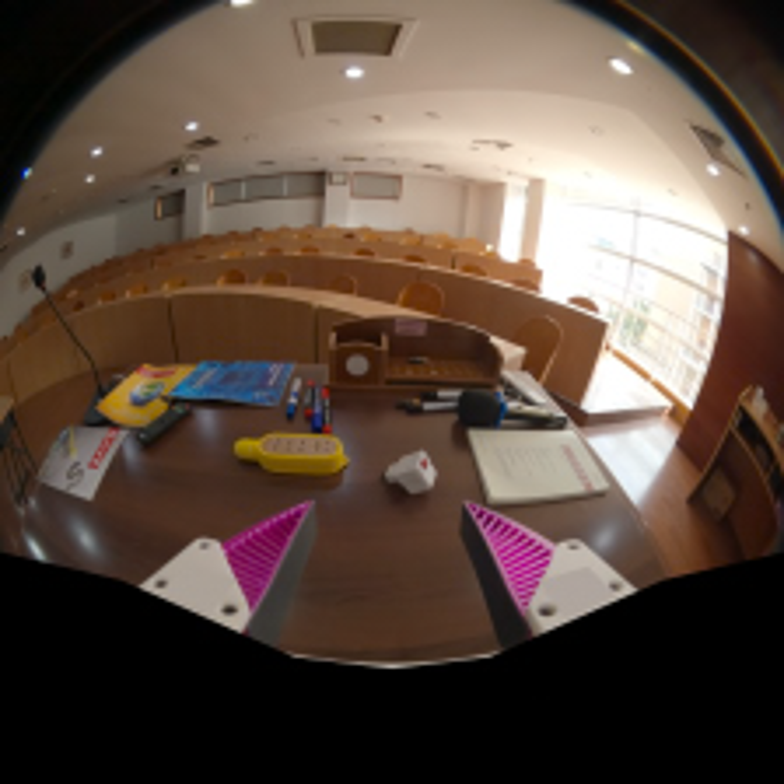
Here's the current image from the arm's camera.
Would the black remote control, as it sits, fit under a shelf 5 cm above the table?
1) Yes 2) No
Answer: 1)
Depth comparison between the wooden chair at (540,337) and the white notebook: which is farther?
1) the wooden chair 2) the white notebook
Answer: 1)
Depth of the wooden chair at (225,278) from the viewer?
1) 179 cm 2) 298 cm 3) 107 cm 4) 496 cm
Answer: 2)
